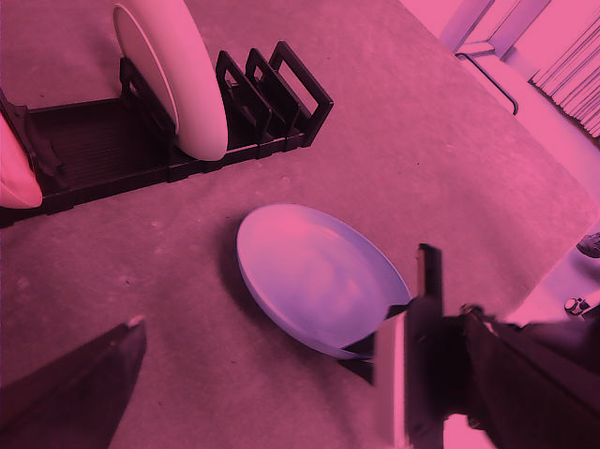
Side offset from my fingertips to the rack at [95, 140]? left: 225 mm
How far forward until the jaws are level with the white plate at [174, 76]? 263 mm
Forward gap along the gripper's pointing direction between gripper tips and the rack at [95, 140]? 350 mm
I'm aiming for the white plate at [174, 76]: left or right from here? left
